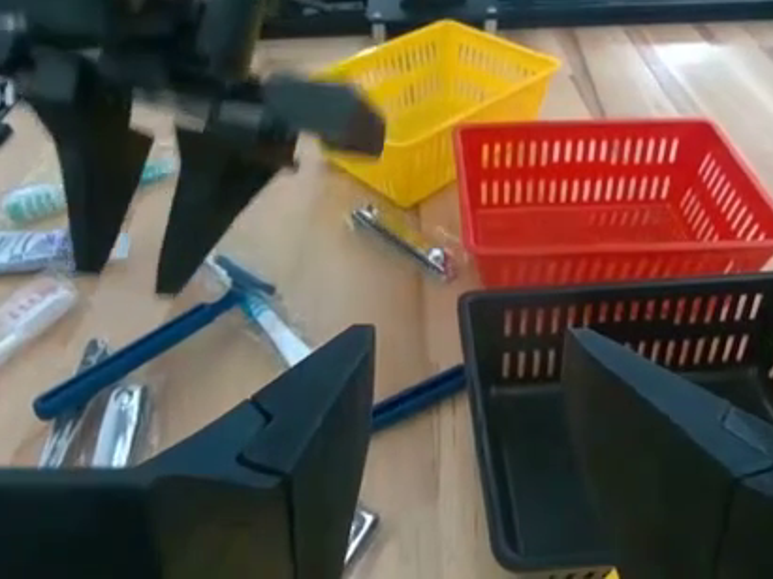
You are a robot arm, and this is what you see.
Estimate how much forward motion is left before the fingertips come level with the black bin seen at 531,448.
~11.7 cm

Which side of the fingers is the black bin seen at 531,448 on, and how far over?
right 3.5 cm

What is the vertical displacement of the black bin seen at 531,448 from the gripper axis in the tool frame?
down 11.7 cm

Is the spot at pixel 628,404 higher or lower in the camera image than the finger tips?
lower

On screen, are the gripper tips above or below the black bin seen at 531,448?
above

